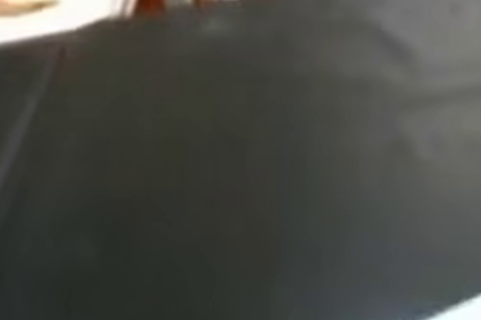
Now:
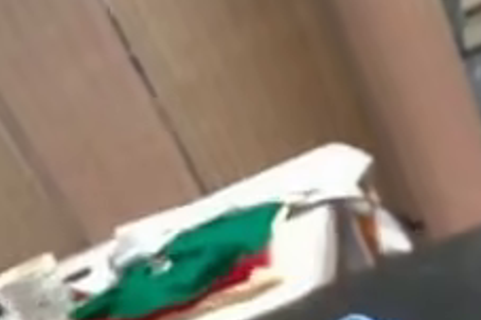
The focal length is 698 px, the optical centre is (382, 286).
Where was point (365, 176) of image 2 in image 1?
out of view
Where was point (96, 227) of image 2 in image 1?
out of view
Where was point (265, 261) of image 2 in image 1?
out of view
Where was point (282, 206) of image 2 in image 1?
out of view
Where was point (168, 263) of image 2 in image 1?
out of view
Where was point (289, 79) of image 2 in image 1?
out of view
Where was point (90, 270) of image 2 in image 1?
out of view
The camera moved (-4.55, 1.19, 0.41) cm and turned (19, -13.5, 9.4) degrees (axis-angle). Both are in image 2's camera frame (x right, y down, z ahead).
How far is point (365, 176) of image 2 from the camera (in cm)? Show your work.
Match in image 1: out of view, so can't triangulate
Depth ≈ 116.3 cm
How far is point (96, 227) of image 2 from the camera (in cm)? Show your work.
Match in image 1: out of view, so can't triangulate
Depth ≈ 196.5 cm
